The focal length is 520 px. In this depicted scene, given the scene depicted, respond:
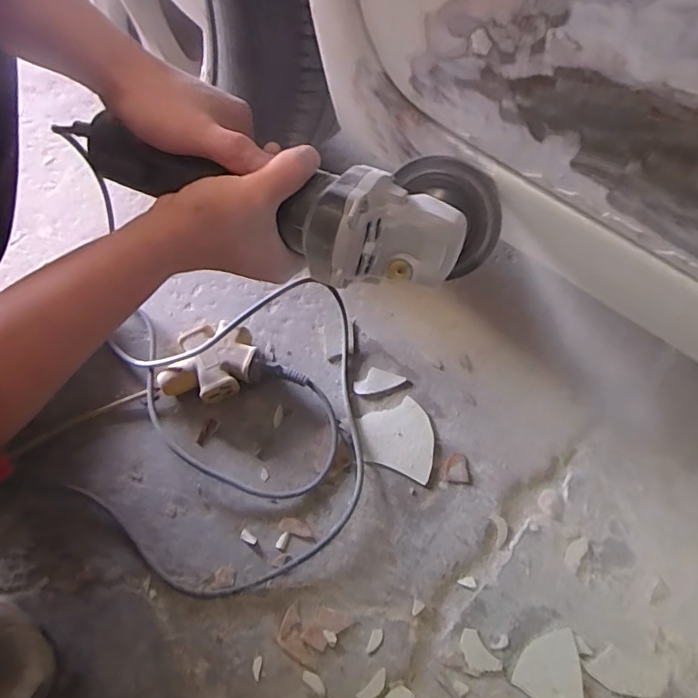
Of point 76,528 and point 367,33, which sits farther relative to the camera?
point 76,528

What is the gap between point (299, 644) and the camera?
48.0 cm

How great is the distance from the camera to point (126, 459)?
0.56m

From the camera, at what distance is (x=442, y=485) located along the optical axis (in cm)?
55.7

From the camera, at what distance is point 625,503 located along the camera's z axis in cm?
54.9

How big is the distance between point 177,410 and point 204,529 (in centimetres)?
14.1

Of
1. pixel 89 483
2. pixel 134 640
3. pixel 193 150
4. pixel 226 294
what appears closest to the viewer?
pixel 193 150

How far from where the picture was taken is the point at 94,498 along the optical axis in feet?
1.76

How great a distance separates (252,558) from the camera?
0.52m

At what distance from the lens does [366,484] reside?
559mm

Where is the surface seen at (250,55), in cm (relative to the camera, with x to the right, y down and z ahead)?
(-8.9, -25.6, 46.6)

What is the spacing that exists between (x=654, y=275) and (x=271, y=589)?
42.7 centimetres

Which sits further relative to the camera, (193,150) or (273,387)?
(273,387)

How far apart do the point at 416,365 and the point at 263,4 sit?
385mm

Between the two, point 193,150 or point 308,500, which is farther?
point 308,500

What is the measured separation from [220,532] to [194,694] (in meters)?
0.15

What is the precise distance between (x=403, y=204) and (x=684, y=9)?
15.5 centimetres

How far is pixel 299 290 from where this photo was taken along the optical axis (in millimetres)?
672

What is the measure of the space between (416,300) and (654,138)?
40.3 cm

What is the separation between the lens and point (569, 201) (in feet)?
1.10

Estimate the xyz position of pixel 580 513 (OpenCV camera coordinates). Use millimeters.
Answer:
(235, 171, 543)

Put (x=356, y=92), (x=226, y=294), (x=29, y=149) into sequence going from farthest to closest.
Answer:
1. (x=29, y=149)
2. (x=226, y=294)
3. (x=356, y=92)

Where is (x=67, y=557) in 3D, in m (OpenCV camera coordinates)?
(-0.297, 0.219, 0.513)
